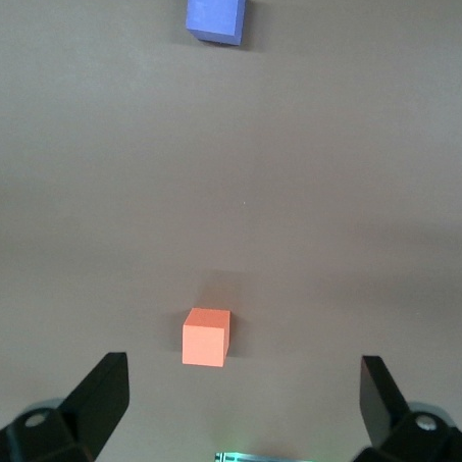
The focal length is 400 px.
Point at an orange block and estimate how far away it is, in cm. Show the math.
Pixel: (206, 326)
Endpoints: (203, 364), (208, 309)
Span in the image = √((208 − 203)² + (364 − 309)²) = 55 px
Actual span ≈ 8.0 cm
Distance from the camera = focal length × actual span ÷ span in the image = 400 × 8.0 ÷ 55 = 58.2 cm
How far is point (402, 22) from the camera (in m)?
0.517
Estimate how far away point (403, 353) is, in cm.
63.2
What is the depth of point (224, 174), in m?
0.571
